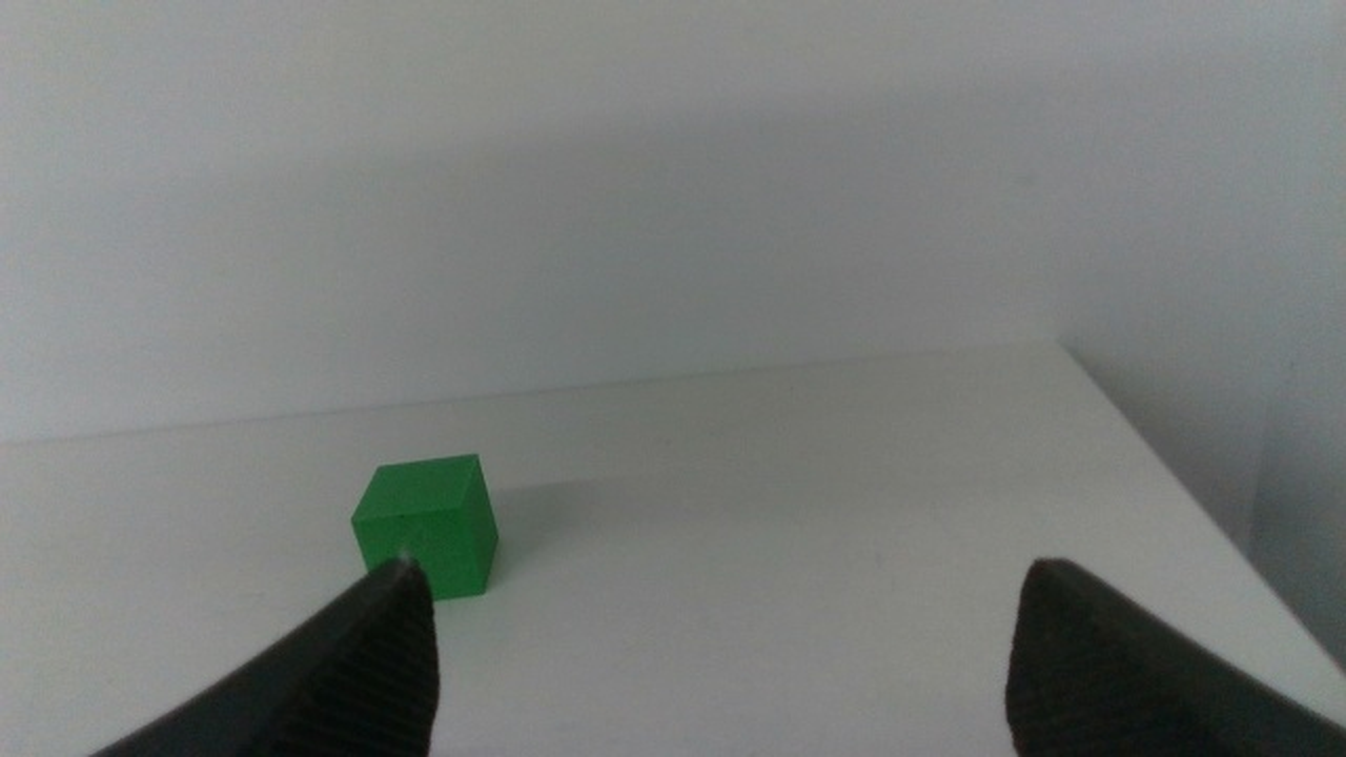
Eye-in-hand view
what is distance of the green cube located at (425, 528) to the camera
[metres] 0.436 m.
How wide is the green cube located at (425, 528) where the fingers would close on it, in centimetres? 6.6 cm.
